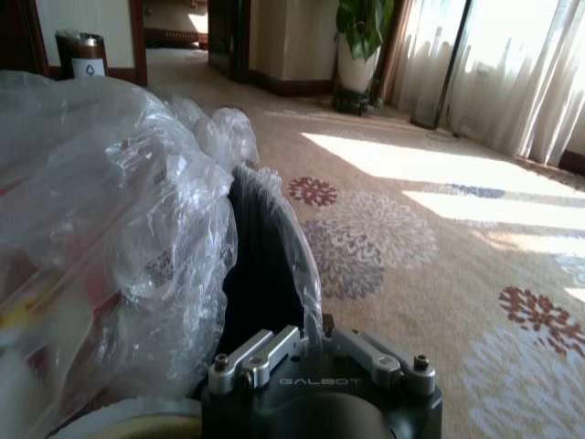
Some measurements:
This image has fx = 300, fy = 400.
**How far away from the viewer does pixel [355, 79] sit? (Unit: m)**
2.22 m

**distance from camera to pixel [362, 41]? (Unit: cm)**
205 cm

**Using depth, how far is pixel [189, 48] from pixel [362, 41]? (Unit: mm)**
2492 mm

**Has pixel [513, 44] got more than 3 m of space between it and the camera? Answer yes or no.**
No

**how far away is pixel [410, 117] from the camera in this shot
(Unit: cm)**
244 cm

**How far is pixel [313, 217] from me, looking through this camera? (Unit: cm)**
108 cm

